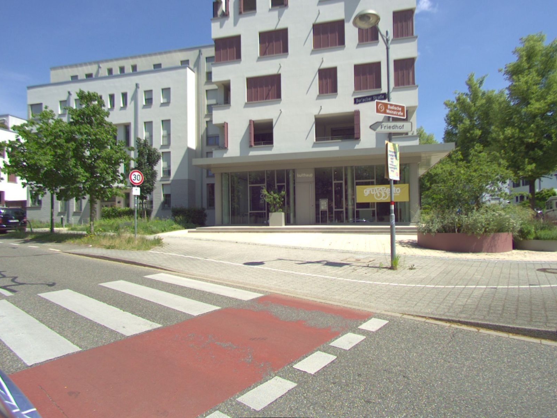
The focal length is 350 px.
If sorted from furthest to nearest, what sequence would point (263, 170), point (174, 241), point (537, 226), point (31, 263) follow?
1. point (263, 170)
2. point (174, 241)
3. point (537, 226)
4. point (31, 263)

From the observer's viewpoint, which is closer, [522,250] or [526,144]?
[522,250]

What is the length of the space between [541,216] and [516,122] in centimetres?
1397

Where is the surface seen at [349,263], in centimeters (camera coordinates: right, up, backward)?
(186, -139, -912)

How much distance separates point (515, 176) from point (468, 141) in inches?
939

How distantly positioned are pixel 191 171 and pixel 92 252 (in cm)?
2018

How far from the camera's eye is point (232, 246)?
44.2 ft

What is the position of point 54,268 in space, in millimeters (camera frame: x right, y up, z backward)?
(-5732, -1465, -8862)

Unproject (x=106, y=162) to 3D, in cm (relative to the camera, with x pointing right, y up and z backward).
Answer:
(-817, 212, -1636)

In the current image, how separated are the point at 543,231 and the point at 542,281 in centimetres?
652

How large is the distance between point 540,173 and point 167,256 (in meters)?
25.3

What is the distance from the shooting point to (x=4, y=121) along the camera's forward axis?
1732 inches

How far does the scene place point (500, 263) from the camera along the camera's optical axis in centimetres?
877

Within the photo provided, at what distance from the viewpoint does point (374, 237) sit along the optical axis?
15.9 meters

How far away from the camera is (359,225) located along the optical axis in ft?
68.5

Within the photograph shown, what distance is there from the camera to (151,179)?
2520 centimetres

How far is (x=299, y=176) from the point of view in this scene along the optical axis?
21900 millimetres

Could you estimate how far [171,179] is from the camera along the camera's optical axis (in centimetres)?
3125

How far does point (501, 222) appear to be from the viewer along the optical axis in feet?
36.0

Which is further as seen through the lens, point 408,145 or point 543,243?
point 408,145

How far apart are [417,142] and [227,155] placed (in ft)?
38.7

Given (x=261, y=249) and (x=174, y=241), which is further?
(x=174, y=241)

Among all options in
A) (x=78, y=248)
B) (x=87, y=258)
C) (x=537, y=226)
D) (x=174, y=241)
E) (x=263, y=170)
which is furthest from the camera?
(x=263, y=170)
